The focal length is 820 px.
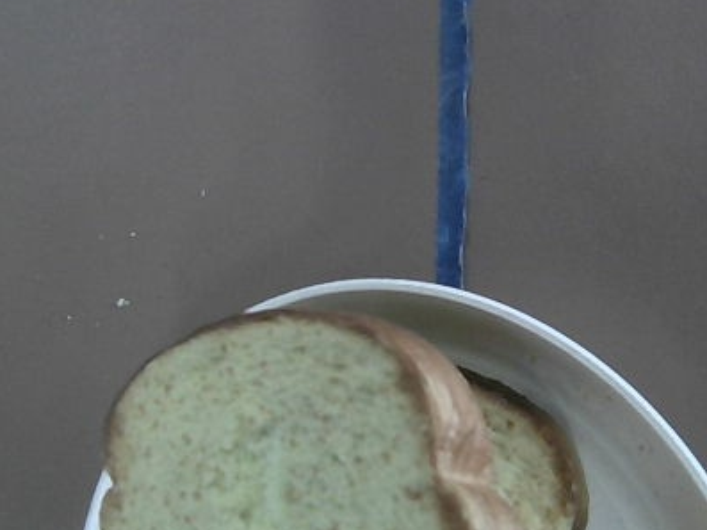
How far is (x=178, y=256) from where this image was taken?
28.8 cm

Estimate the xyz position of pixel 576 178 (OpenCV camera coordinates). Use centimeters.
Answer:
(6.3, -2.4, 23.0)

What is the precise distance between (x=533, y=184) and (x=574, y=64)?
36 mm

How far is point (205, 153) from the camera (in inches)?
11.29

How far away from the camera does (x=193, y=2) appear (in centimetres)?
29.5

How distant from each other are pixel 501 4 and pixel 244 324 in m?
0.135

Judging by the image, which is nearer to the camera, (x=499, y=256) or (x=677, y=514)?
(x=677, y=514)

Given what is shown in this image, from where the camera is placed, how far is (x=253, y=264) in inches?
10.81

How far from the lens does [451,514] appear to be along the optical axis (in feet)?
0.460

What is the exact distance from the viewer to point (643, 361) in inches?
8.55

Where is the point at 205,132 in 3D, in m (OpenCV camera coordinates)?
(-0.051, -0.046, 0.288)

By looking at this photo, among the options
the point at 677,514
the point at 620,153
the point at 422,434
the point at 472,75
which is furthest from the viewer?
the point at 472,75

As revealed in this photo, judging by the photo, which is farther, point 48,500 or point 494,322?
point 48,500

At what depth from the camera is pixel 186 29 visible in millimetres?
295

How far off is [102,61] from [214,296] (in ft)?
0.335

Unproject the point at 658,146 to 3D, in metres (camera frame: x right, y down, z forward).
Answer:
(0.083, -0.032, 0.221)

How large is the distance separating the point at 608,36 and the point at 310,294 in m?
0.111

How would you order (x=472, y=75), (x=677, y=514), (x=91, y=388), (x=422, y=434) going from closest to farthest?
(x=422, y=434) < (x=677, y=514) < (x=472, y=75) < (x=91, y=388)

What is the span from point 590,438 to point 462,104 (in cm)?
10.4

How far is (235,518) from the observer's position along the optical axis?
160 mm

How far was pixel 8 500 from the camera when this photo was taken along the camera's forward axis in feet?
1.031

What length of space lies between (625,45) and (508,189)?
0.051 metres

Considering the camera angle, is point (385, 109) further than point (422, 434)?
Yes
